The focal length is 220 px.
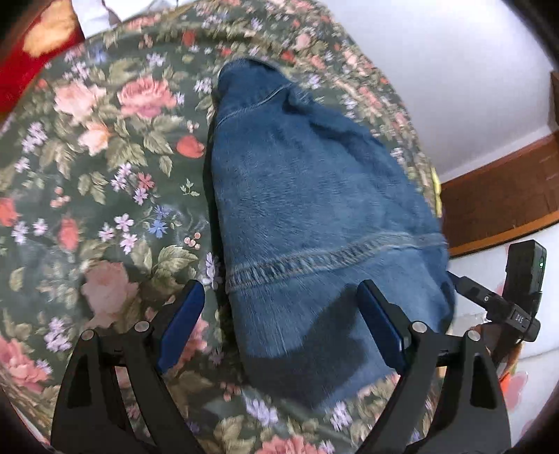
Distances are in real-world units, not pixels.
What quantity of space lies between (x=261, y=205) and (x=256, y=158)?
0.128 ft

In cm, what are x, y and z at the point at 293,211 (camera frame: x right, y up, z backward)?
(0.9, 0.9, -14.5)

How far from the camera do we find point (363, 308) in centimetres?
10.2

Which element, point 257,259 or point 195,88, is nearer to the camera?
point 257,259

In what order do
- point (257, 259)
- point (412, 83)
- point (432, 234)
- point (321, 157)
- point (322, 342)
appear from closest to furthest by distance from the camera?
point (322, 342) < point (257, 259) < point (321, 157) < point (432, 234) < point (412, 83)

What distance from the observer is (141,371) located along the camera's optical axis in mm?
45

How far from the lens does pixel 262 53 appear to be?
254mm

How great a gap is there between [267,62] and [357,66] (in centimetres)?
41.1

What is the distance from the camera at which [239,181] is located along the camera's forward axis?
0.153 meters

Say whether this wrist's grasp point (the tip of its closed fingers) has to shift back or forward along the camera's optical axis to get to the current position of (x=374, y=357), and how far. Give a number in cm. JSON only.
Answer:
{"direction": "back", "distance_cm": 2.1}

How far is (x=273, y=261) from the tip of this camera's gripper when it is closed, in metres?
0.013

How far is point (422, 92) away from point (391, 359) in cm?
176.7

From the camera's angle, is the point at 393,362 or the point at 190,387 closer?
the point at 393,362

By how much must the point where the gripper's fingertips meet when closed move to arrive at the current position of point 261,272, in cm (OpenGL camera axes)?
(-1.2, 0.5, -0.3)

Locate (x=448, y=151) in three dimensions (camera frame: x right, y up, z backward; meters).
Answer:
(1.642, 0.726, -1.529)

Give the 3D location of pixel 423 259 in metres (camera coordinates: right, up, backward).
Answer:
(0.136, -0.033, -0.168)

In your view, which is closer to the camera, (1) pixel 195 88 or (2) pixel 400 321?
(2) pixel 400 321

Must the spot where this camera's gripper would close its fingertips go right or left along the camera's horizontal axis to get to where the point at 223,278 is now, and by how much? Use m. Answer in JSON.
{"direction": "left", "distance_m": 0.049}

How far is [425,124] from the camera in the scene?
1361 millimetres

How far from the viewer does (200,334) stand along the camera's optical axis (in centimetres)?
14.8

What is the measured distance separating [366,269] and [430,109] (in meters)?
1.821

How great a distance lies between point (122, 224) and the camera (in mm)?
127

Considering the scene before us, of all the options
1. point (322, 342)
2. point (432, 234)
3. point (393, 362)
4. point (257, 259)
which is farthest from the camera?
point (432, 234)

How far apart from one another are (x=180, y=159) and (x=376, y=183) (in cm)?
17.5

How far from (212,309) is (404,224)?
18.3 centimetres

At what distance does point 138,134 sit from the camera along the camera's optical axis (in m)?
0.145

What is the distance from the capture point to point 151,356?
56 millimetres
